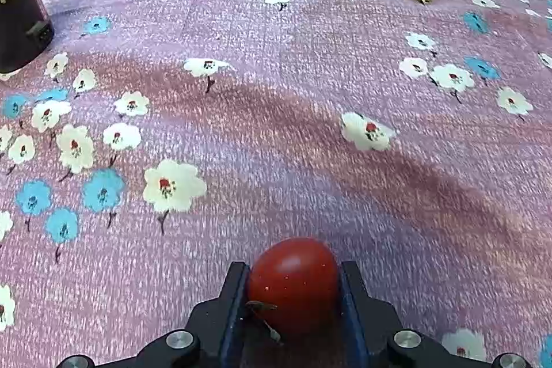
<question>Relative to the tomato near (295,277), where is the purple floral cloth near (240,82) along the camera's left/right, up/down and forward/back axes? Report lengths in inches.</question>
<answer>0.9 in left, 2.9 in up, 2.0 in forward.</answer>
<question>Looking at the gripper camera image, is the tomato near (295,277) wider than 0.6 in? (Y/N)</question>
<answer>Y.</answer>
